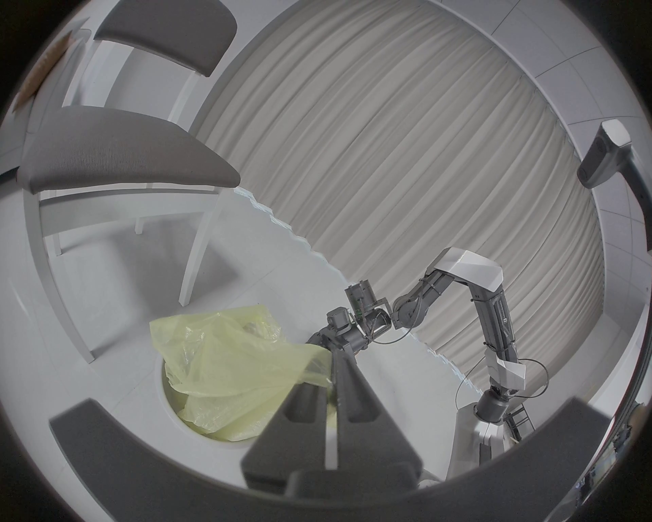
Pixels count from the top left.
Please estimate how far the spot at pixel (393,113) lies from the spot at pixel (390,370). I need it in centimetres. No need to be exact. That's roughly 170 centimeters.
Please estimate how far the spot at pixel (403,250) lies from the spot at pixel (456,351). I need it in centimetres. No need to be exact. That's roughly 126 centimeters.
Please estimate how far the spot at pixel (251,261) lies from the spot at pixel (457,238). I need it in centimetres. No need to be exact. That's roughly 141 centimeters.
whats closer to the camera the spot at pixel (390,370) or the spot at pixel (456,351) Pretty sure it's the spot at pixel (390,370).
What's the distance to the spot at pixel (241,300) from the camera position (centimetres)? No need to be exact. Maybe 64 centimeters.
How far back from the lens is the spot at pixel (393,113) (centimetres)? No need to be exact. Close to 98 centimeters.
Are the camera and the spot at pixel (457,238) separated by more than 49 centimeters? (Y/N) Y
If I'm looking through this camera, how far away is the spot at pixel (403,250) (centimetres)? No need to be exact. Estimated at 126 centimeters.
